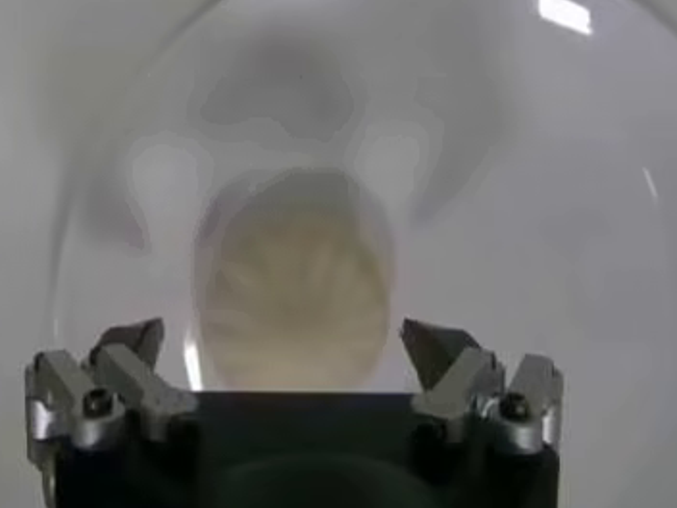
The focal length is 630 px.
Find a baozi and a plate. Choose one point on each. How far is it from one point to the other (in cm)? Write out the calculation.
Baozi: pixel (297, 279), depth ≈ 27.1 cm
Plate: pixel (558, 172), depth ≈ 28.0 cm
Difference across the image ≈ 12.6 cm
Depth difference = 28.0 - 27.1 = 0.9 cm
Distance = √(difference across the image² + depth difference²) = √(12.6² + 0.9²) = 12.6 cm
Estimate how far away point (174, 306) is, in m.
0.267
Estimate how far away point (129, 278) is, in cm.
26.4
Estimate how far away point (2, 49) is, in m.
0.265
